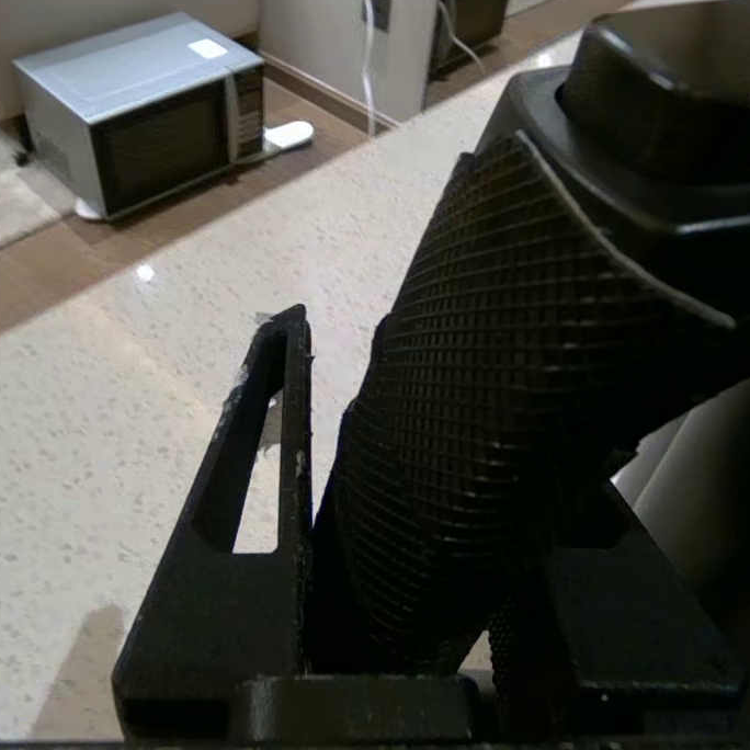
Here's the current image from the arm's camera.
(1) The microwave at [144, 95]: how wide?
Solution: Somewhere near 22.0in.
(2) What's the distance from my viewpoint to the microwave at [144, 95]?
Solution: Maybe 58.5in.
